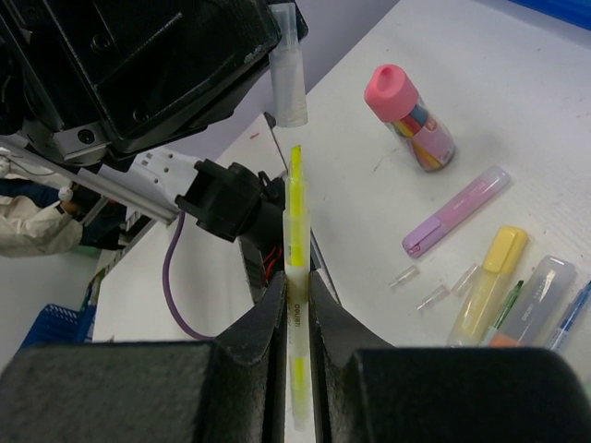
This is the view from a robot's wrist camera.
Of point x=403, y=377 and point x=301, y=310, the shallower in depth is point x=403, y=377.
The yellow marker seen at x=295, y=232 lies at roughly 0.132 metres from the camera.
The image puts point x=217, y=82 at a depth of 0.110 metres.
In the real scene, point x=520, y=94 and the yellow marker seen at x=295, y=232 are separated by 0.353 metres, point to point.
